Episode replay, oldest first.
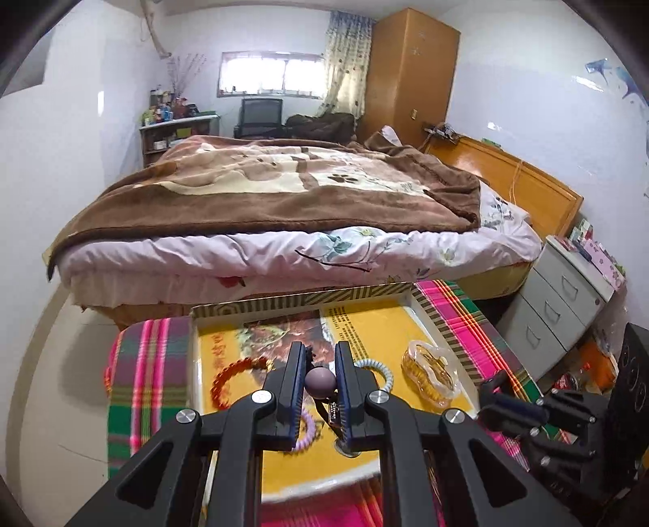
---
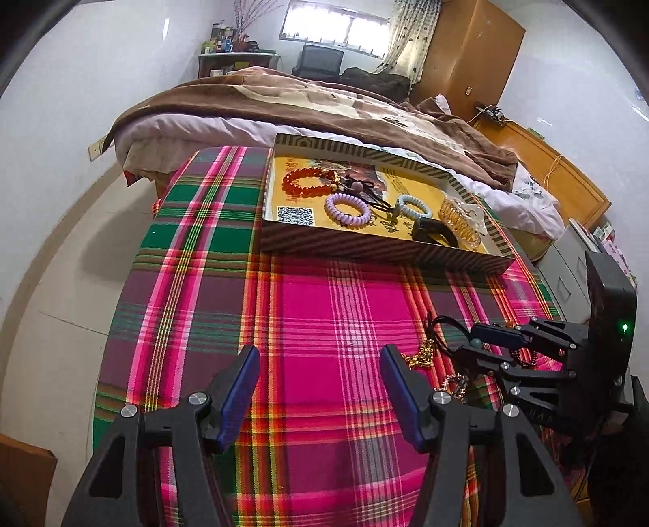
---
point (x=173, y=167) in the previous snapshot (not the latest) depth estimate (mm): 768
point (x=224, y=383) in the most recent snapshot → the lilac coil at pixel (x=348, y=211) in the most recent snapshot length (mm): 239
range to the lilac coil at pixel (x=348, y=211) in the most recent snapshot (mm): 279
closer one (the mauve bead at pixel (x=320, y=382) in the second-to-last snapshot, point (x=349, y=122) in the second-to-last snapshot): mauve bead at pixel (x=320, y=382) in the second-to-last snapshot
